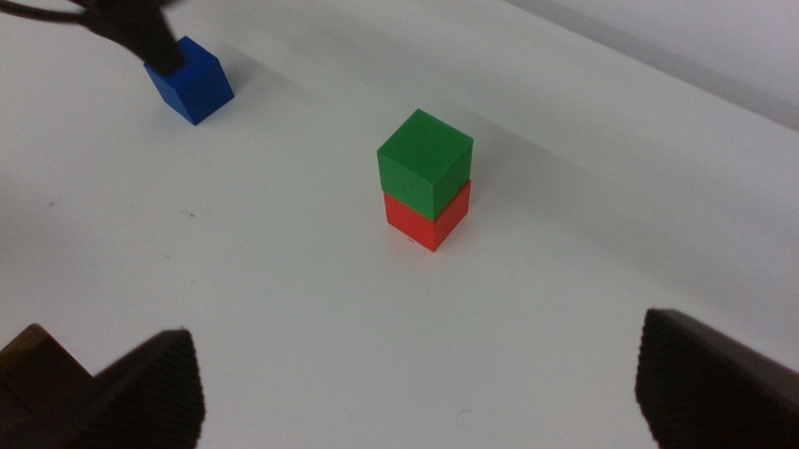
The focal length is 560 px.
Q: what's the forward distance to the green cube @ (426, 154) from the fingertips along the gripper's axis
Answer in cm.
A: roughly 29.0cm
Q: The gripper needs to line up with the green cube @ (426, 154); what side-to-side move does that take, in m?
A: right: 0.013m
